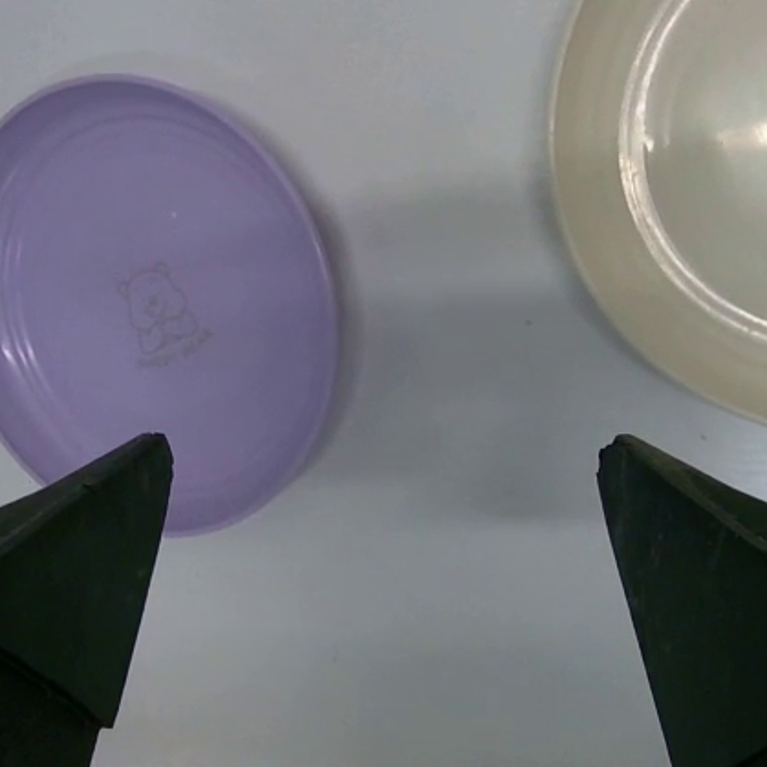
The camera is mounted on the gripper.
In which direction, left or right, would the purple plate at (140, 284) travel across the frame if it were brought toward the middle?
right
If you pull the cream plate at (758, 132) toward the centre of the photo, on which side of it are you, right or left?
left
